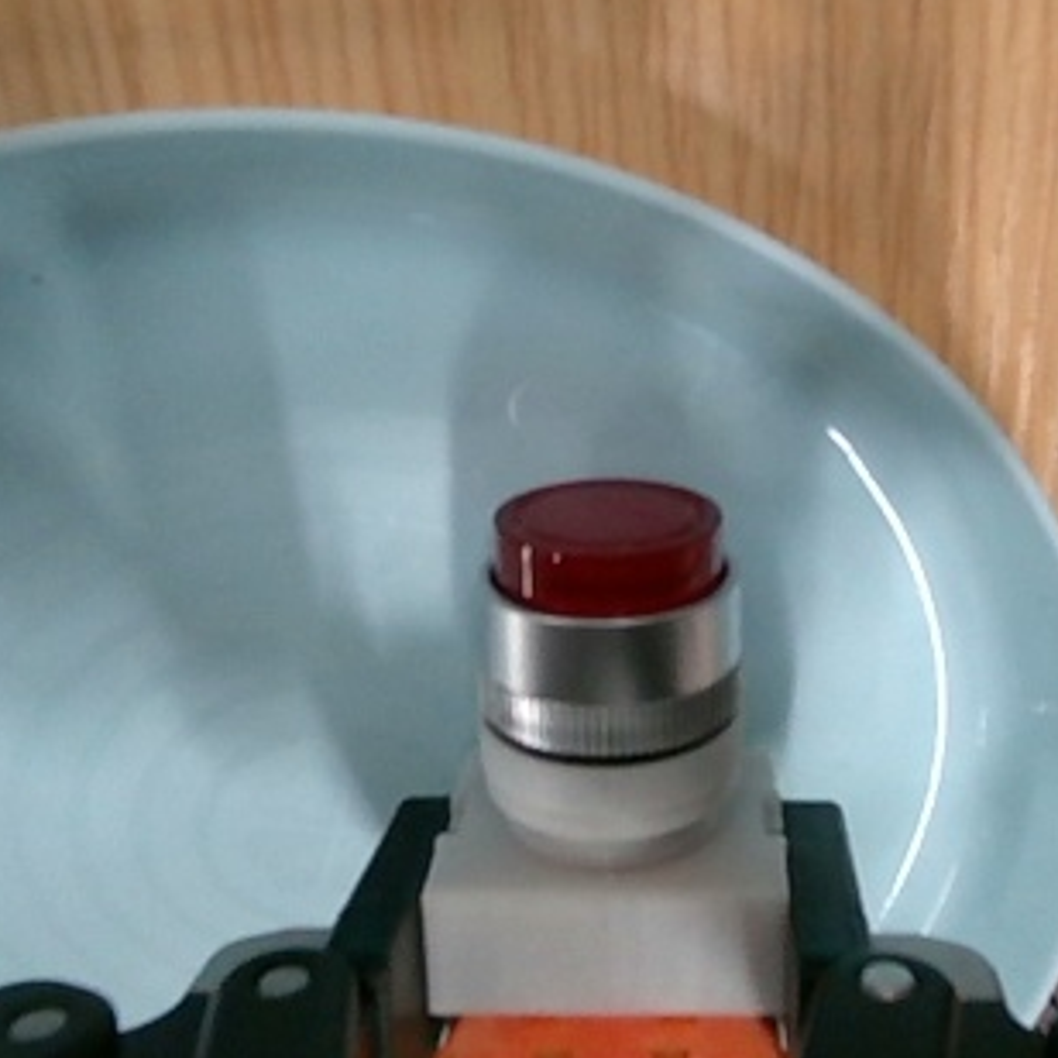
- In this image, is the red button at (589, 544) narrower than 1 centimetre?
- no
